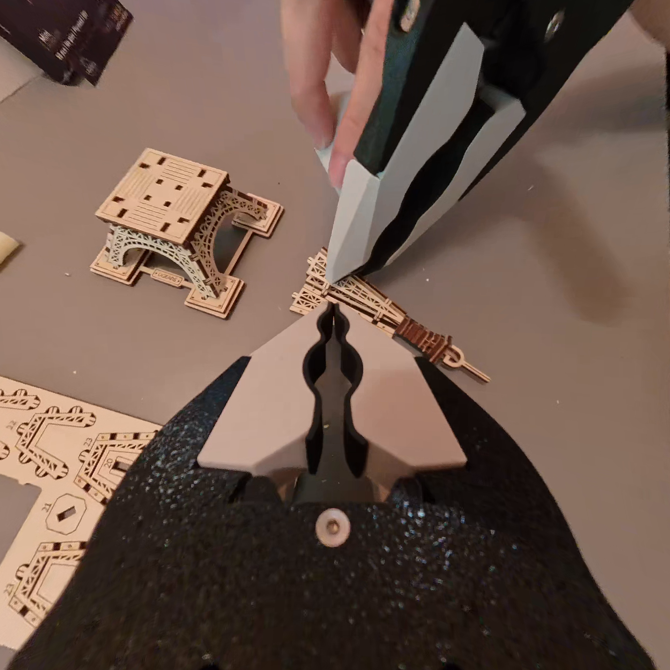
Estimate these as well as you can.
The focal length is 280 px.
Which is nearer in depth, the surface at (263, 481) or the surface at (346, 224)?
The surface at (263, 481) is closer to the camera.

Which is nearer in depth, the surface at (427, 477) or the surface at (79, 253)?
The surface at (427, 477) is closer to the camera.

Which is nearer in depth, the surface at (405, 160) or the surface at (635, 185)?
The surface at (405, 160) is closer to the camera.

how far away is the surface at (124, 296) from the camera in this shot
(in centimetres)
Somewhere near 16.0 cm.

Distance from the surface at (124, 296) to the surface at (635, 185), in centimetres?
Best guess: 36.0 cm.

